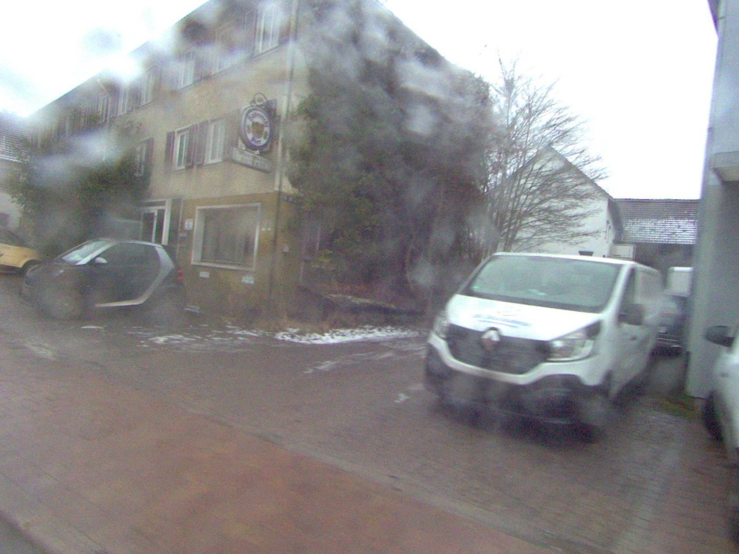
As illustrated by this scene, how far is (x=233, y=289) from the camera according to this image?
456 inches

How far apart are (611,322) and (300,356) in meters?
4.63

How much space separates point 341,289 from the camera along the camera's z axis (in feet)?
37.7

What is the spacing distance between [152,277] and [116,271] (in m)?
0.70

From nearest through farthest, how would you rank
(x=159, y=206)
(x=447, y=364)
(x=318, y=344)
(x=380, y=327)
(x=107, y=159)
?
(x=447, y=364), (x=318, y=344), (x=380, y=327), (x=159, y=206), (x=107, y=159)

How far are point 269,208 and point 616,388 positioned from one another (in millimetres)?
8222

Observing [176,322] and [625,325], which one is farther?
[176,322]

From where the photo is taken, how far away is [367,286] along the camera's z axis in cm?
1251

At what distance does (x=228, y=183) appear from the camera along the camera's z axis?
1218 centimetres

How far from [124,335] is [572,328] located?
21.9 feet

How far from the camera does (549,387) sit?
4111 mm

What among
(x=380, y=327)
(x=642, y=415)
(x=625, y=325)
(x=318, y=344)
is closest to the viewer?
(x=625, y=325)

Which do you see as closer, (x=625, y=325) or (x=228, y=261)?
(x=625, y=325)

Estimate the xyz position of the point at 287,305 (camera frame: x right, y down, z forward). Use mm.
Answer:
(-1918, 642, 10615)

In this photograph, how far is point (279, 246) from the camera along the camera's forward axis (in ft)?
34.4

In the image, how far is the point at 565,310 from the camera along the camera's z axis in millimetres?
4604

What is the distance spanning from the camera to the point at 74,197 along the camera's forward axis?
13.5m

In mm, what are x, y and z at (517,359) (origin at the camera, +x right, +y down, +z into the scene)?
(1436, 771, 4379)

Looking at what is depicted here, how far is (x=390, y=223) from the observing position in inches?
507

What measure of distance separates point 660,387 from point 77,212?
52.2 ft

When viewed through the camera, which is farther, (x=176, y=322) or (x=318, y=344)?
(x=176, y=322)

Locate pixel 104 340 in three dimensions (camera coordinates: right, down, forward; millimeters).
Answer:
(-4005, 924, 6919)

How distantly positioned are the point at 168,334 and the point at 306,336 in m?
2.51
